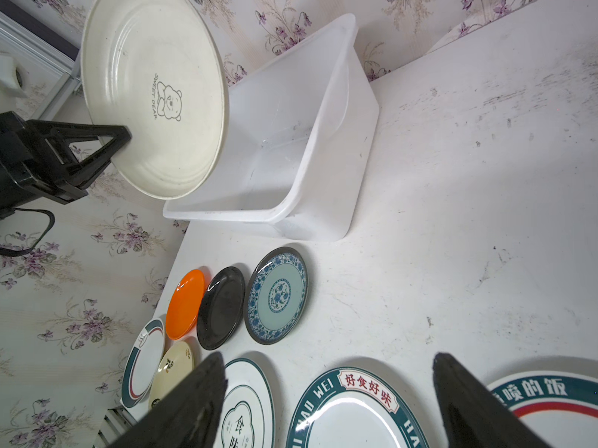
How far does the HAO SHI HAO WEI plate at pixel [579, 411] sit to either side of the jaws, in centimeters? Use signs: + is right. 19.6
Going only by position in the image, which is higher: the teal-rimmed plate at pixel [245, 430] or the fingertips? the fingertips
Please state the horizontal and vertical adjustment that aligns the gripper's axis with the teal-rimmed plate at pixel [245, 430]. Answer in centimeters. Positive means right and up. [-11.8, -33.8]
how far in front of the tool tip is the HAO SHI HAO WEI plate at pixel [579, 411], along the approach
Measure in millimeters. 51
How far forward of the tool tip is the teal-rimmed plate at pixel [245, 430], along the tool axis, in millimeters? 143
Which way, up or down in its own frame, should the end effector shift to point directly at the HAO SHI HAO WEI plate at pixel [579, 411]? down
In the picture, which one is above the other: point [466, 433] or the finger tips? the finger tips
